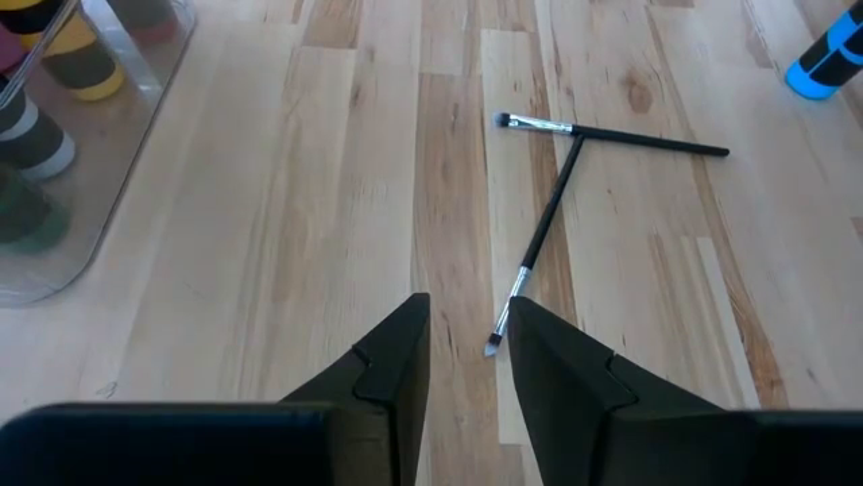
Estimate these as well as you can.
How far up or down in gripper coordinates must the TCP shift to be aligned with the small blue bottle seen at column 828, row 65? Move the gripper 71 mm up.
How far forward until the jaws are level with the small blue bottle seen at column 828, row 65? Roughly 220 mm.
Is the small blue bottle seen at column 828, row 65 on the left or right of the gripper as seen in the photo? Right for the small blue bottle seen at column 828, row 65.
